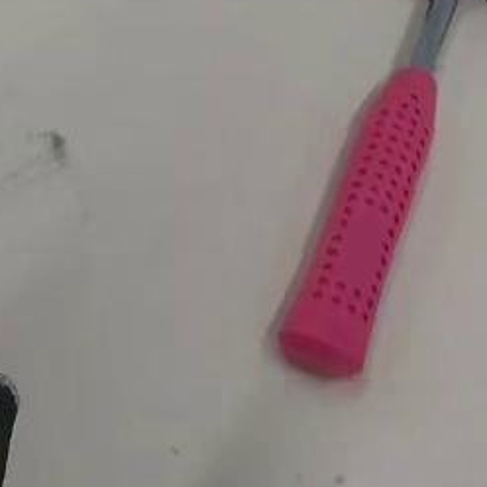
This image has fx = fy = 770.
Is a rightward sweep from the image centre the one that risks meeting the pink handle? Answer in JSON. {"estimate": "yes"}
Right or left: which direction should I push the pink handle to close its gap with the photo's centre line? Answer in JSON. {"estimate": "left"}
